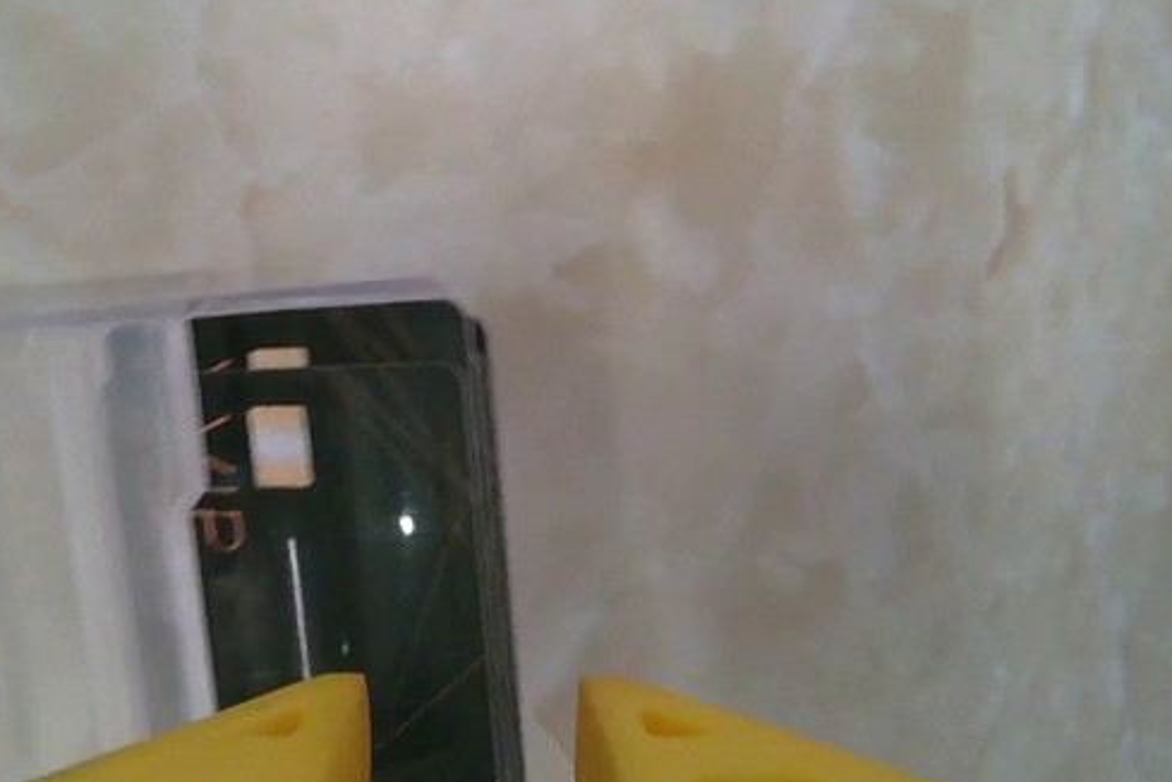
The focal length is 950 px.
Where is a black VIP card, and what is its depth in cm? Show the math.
Location: (360, 562)
Edge pixels: (209, 638), (510, 611)
Span in pixels = sqrt((510 - 209)**2 + (638 - 611)**2) = 302 px
Real span ~ 4.0 cm
Distance from the camera = focal length * real span / span in pixels = 950 * 4.0 / 302 = 12.6 cm
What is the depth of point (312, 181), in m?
0.17
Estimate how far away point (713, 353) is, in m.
0.21
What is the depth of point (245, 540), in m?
0.12
